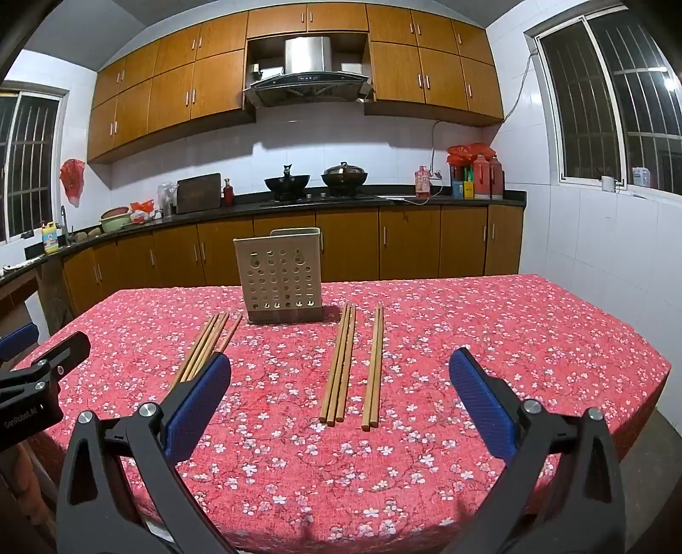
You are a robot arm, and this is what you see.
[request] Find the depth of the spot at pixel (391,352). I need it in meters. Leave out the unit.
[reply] 0.3
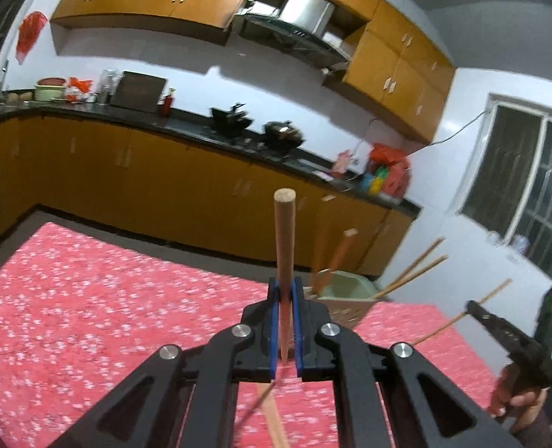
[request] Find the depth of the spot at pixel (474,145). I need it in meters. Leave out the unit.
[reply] 1.4
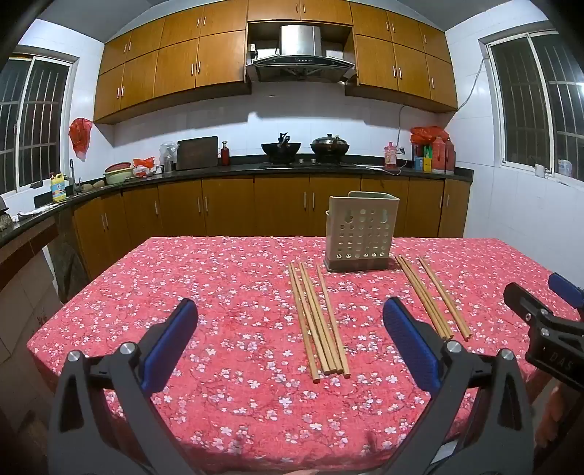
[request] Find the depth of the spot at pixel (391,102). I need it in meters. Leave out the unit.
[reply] 1.8
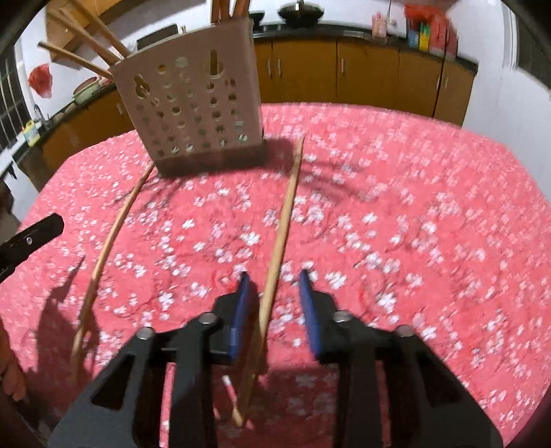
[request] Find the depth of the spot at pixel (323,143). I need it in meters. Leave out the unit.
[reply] 0.2
